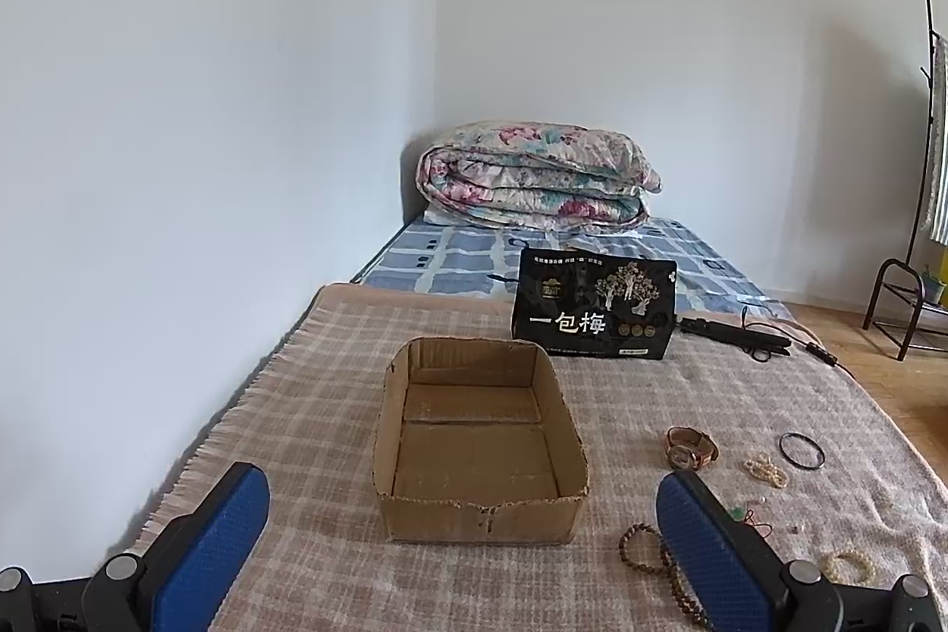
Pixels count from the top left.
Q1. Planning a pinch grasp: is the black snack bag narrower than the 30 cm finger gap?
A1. yes

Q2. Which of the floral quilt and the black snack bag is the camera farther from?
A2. floral quilt

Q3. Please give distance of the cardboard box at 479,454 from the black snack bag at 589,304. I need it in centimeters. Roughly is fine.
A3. 29

